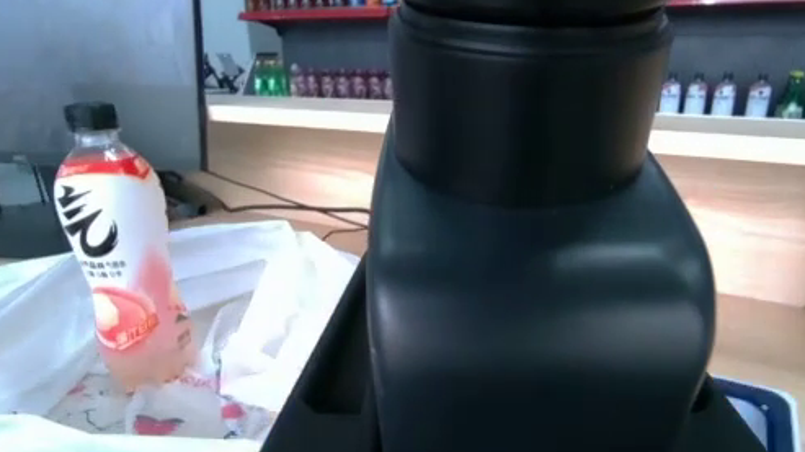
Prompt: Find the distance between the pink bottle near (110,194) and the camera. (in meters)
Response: about 0.324 meters

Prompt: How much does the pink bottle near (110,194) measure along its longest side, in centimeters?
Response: about 19.2 centimeters

